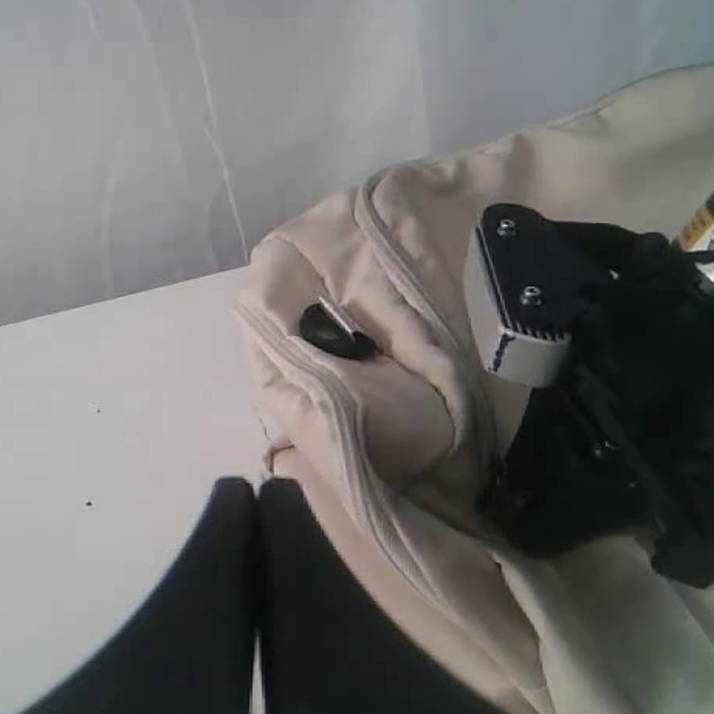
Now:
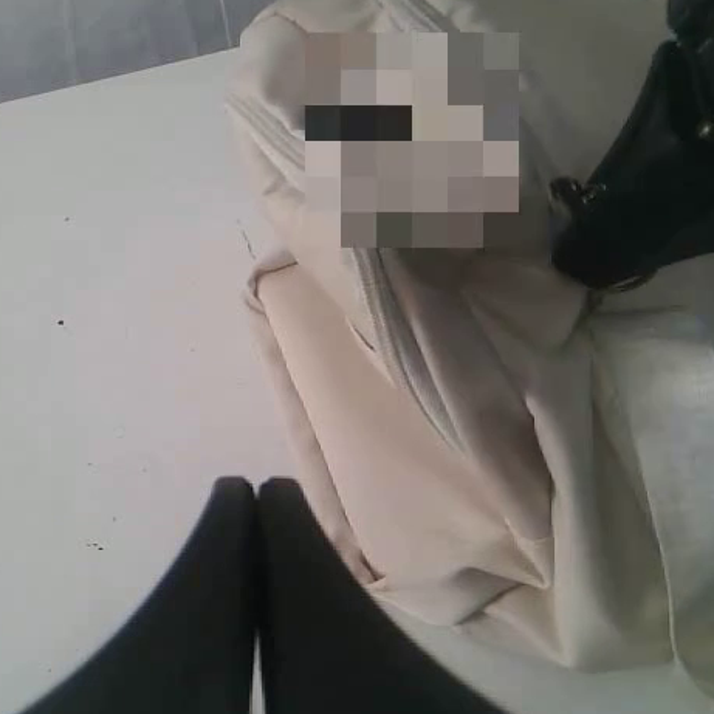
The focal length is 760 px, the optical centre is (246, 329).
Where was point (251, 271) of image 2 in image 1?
[267, 449]
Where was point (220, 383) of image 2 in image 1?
hidden
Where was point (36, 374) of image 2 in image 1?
[62, 552]
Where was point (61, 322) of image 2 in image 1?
[87, 504]
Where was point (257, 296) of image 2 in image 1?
[272, 470]
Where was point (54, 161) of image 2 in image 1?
[89, 363]
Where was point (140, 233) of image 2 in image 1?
[163, 422]
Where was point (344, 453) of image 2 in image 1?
hidden
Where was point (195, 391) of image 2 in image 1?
hidden
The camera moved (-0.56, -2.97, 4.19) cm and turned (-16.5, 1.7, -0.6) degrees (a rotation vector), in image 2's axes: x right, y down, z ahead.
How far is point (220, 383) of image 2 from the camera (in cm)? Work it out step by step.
In image 1: hidden, so can't triangulate
Depth by eye ≈ 43.7 cm
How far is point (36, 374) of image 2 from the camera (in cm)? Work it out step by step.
In image 1: (62, 552)
Lens distortion: small
With the camera's turn undone = (62, 552) rotated by (16.5, -1.7, 0.6) degrees = (45, 326)
Disparity in y = 326 - 374 = -48 px
Pixels from centre = 326 - 329 = -3 px
Depth = (focal length * move down - pixels from centre * move ahead) / disparity = (760 * (-2.97) - (-3) * 4.19) / (-48) = (-2257.2 - (-12.57)) / (-48) = -2244.63 / (-48) = 46.8 cm
